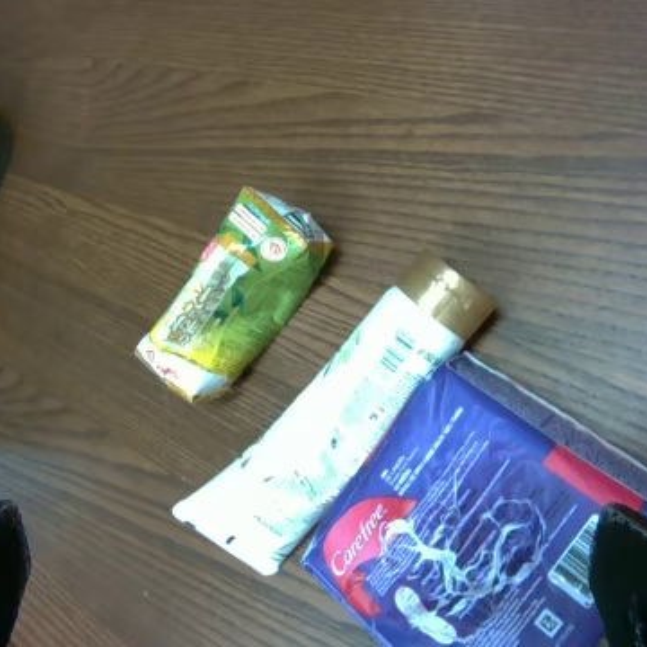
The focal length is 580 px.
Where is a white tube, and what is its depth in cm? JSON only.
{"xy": [257, 505], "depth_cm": 31.9}
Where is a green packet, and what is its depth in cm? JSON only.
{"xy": [229, 313], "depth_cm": 35.7}
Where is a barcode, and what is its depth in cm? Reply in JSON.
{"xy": [572, 567], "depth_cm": 23.1}
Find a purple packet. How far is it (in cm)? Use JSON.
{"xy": [448, 550], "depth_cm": 25.2}
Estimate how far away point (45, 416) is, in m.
0.48
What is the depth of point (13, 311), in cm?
51.9
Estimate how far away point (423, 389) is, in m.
0.28
